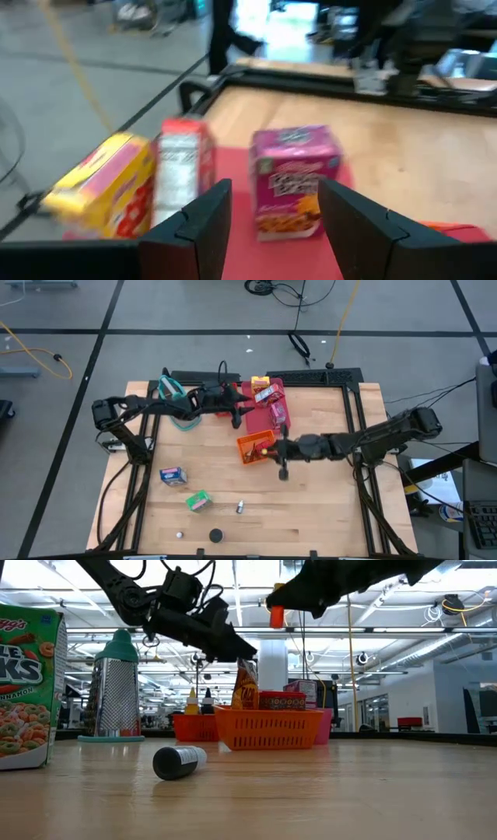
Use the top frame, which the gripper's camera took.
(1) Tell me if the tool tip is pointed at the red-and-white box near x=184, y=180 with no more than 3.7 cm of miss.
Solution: no
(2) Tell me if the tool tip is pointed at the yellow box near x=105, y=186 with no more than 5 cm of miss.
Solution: no
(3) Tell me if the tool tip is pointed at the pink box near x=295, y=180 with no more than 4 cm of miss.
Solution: no
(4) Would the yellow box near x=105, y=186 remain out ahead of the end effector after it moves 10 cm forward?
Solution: no
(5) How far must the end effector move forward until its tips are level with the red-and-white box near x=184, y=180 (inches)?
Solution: Estimated 3.7 in.
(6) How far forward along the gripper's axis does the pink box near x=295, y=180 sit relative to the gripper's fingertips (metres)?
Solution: Around 0.099 m to go.
